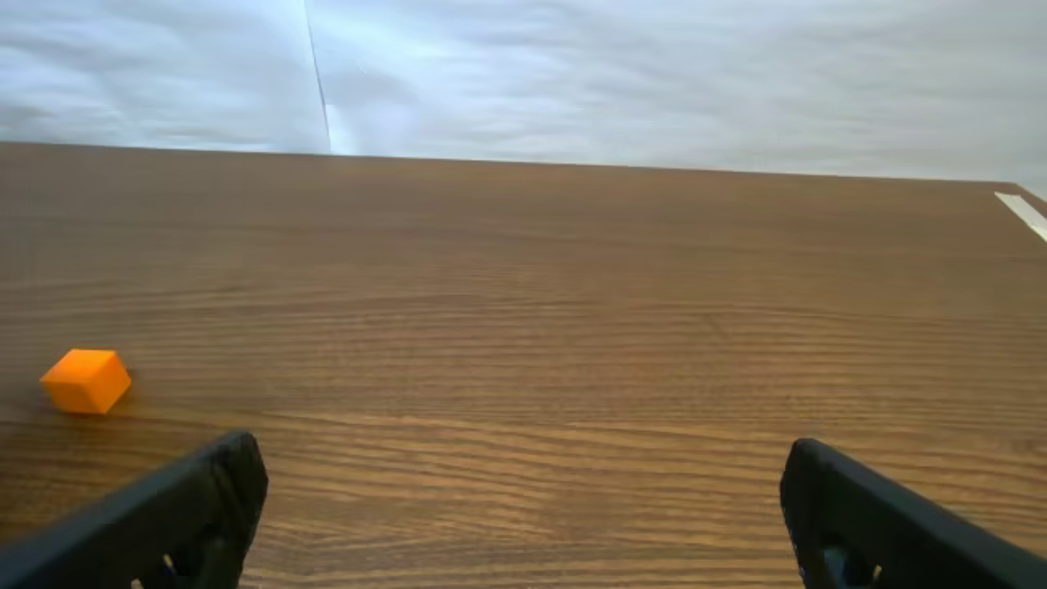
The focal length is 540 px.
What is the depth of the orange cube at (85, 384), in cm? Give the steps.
Physical size ≈ 3.8 cm
Edge pixels: (85, 349), (85, 413)
Size in the image = 413 − 349 = 64 px
Depth = focal length × physical size / size in the image = 540 × 3.8 / 64 = 32.1 cm
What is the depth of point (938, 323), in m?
0.413
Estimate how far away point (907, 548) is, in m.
0.069
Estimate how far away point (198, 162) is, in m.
0.597
